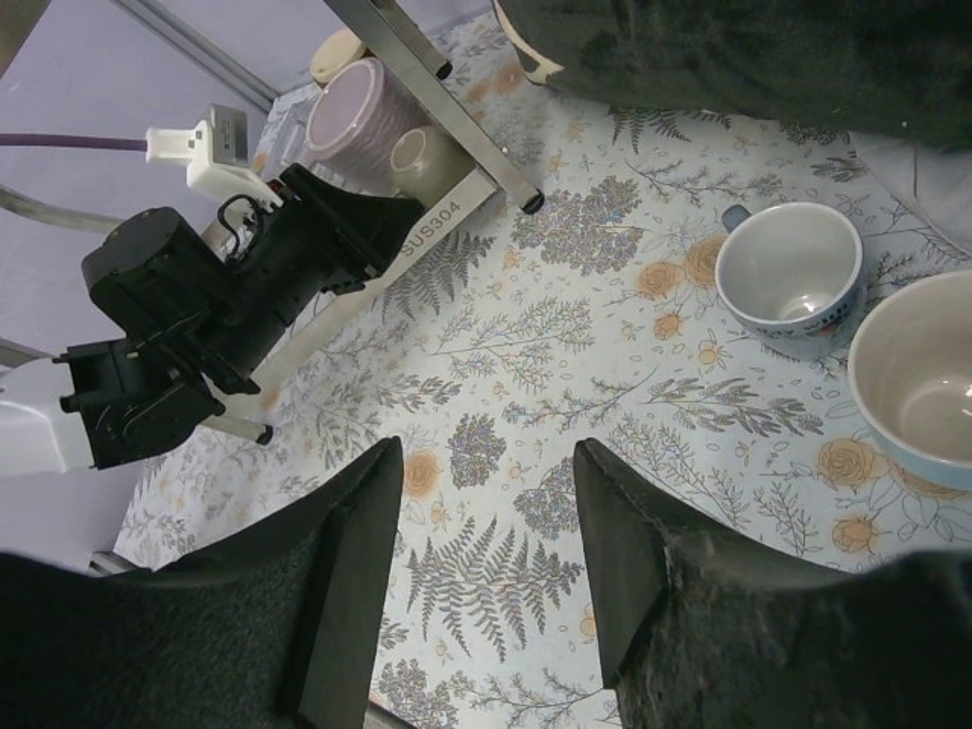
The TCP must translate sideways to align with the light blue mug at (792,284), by 17.8 centimetres to the right.
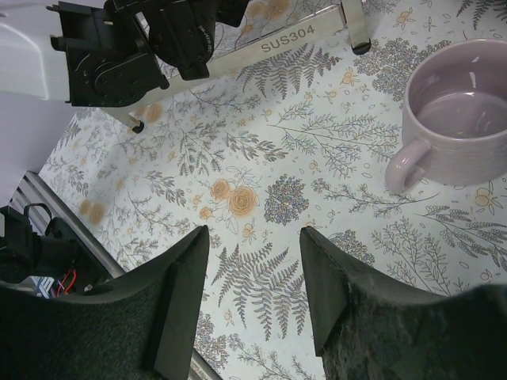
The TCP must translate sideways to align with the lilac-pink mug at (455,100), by 20.3 centimetres to the right.
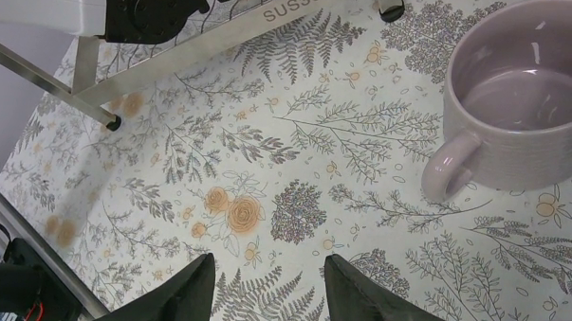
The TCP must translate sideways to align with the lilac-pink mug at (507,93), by 18.7 centimetres to the right.
